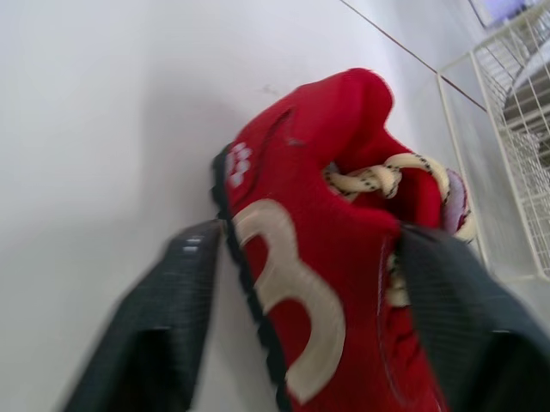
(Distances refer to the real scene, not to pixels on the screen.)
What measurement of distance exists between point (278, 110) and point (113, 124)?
0.194 ft

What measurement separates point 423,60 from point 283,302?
0.316m

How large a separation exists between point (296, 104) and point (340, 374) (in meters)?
0.083

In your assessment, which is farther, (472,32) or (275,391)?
(472,32)

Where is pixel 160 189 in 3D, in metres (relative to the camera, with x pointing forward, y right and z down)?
(0.123, -0.042, -0.006)

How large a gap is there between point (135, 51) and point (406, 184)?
0.382 ft

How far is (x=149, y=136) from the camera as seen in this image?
0.418 ft

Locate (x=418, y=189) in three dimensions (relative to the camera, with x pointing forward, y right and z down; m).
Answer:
(0.110, 0.046, -0.005)

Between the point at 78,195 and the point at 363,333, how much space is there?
96mm

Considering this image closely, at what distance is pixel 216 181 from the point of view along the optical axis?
13.2 cm

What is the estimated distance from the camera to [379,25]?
0.287m

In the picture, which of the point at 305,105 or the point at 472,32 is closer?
the point at 305,105

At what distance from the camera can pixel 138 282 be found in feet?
0.227

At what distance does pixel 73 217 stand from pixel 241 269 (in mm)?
58

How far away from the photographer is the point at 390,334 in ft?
0.310

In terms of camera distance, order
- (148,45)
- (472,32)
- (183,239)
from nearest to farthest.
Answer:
1. (183,239)
2. (148,45)
3. (472,32)

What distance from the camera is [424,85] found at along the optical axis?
12.18 inches

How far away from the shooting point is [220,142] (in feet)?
0.475

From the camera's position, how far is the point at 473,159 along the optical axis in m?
0.329

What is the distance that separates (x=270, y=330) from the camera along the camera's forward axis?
0.112 metres

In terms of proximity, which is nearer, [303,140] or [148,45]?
[303,140]

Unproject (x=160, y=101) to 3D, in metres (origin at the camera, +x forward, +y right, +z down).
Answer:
(0.135, -0.047, -0.042)

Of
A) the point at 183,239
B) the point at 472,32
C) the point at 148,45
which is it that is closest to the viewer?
the point at 183,239
